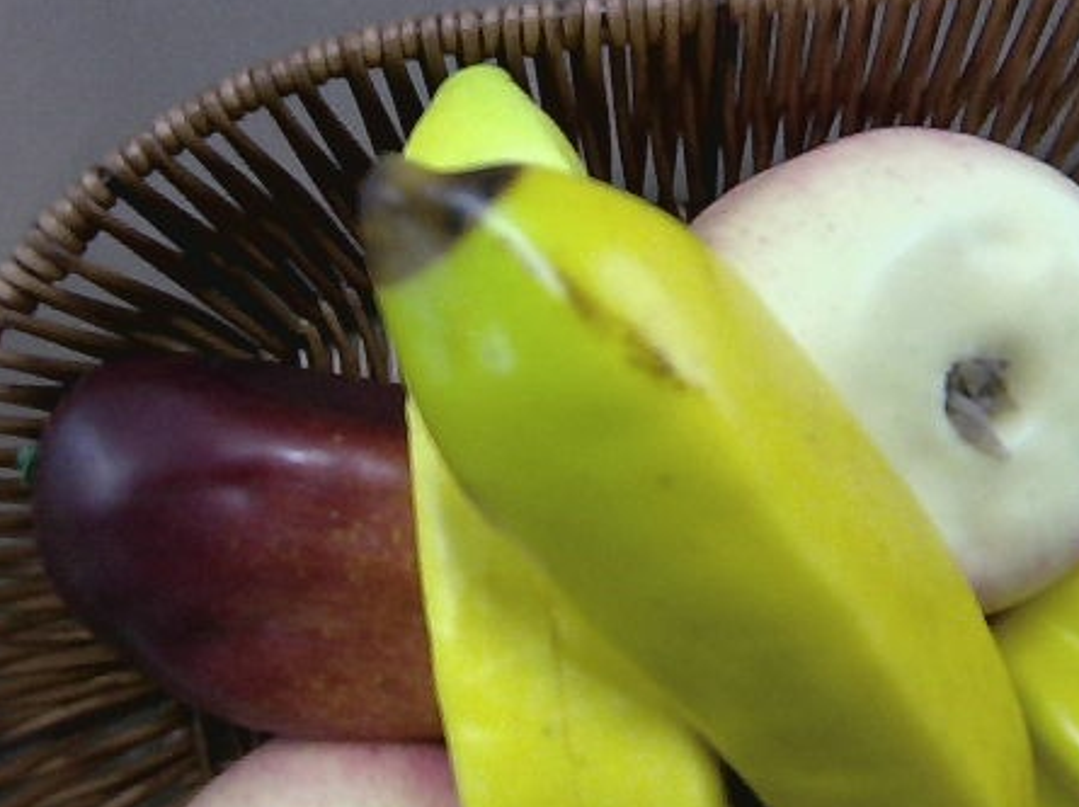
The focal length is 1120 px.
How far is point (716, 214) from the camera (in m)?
0.18
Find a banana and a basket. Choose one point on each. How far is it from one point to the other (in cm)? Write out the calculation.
Banana: at (621, 408), depth ≈ 11.1 cm
Basket: at (30, 764), depth ≈ 20.4 cm
Offset in the image plane ≈ 12.6 cm
Depth offset = 20.4 − 11.1 = 9.3 cm
Distance = √(offset in the image plane² + depth offset²) = √(12.6² + 9.3²) = 15.7 cm
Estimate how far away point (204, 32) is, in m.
0.23
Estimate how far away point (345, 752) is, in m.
0.18
